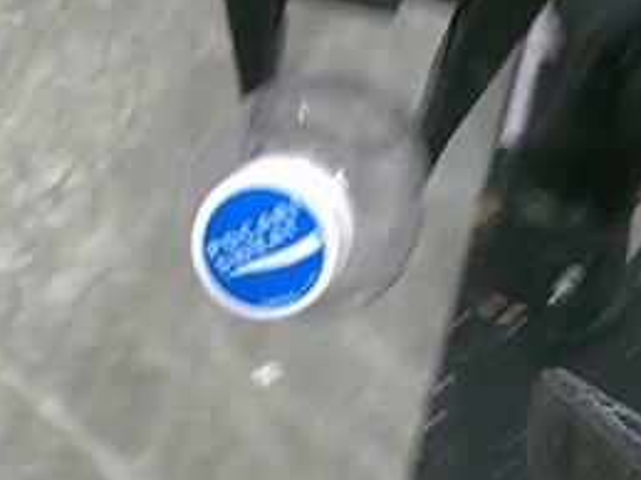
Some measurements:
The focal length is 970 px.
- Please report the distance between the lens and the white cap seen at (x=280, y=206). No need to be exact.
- 18 cm
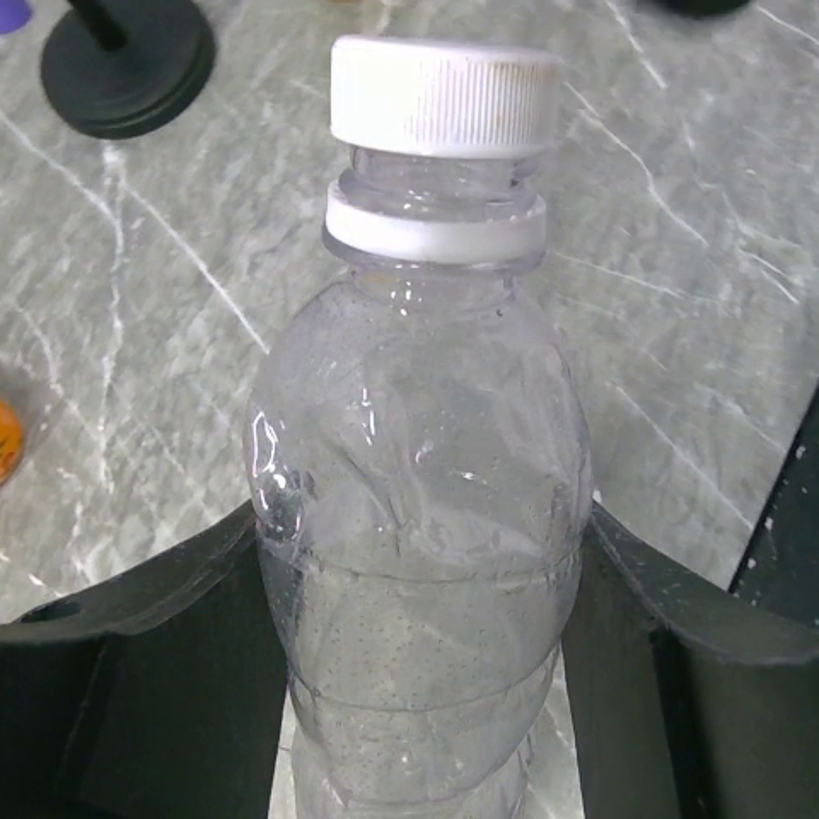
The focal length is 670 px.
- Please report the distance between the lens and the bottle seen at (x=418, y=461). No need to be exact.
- 9 cm
